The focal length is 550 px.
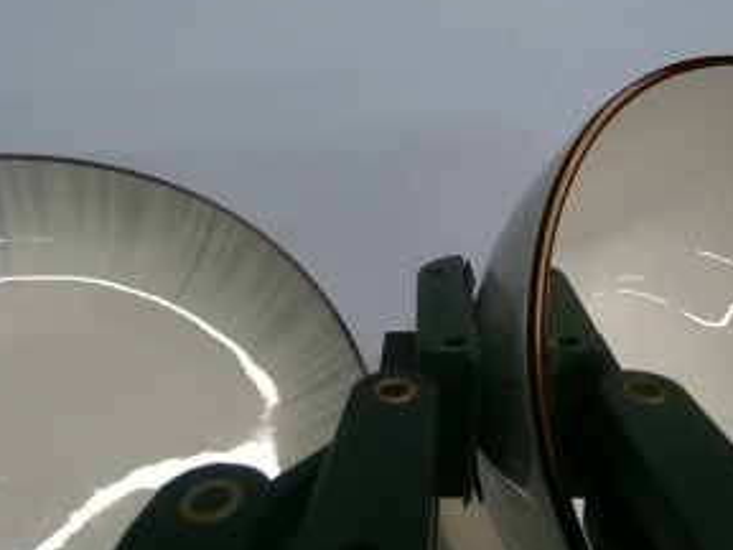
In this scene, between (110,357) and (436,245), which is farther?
(436,245)

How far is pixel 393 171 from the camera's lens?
22.9cm

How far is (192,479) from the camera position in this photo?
63 mm

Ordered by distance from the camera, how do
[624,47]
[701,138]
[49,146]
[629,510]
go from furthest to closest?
[624,47] > [49,146] > [701,138] > [629,510]

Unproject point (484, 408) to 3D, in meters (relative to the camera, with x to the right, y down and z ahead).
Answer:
(0.018, 0.020, 0.082)

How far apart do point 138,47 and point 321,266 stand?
4.60 inches

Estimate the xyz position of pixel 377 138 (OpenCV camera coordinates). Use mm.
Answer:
(5, -58, 235)

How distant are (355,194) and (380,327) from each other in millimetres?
56

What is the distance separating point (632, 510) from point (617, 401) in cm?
1.3

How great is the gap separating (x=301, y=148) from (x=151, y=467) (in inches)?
4.98

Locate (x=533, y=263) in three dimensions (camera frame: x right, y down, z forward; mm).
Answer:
(22, -2, 72)

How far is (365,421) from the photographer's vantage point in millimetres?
66

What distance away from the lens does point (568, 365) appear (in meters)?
0.071

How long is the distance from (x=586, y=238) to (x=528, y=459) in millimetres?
69

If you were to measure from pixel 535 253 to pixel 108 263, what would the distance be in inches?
5.52

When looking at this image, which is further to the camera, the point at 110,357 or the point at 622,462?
the point at 110,357

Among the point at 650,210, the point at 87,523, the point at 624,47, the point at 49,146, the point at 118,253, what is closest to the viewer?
the point at 650,210

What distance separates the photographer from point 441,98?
25.5 cm

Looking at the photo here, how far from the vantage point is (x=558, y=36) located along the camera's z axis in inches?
11.71

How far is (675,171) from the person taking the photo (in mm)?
100

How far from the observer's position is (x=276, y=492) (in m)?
0.062

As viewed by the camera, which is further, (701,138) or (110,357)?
(110,357)

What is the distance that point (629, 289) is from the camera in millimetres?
131
